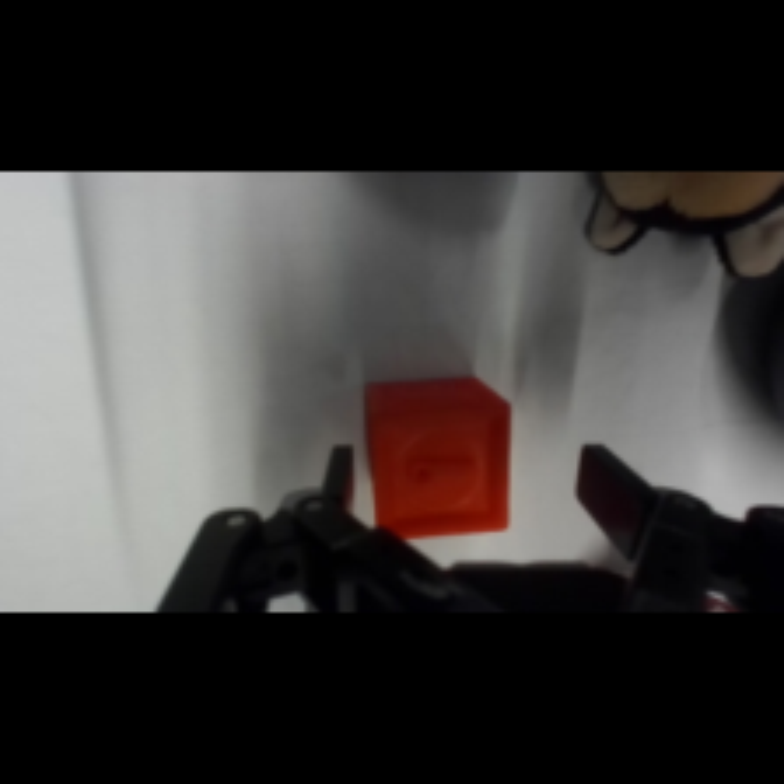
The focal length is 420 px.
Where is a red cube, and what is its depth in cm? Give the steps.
Position in the image: (439, 456)
Endpoints: (369, 458), (505, 458)
Apparent span = 505 - 369 = 136 px
Physical span ≈ 5.4 cm
Depth = focal length × physical span / apparent span = 420 × 5.4 / 136 = 16.7 cm
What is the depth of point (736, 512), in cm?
23.5
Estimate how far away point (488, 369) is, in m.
0.208
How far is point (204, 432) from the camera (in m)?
0.209
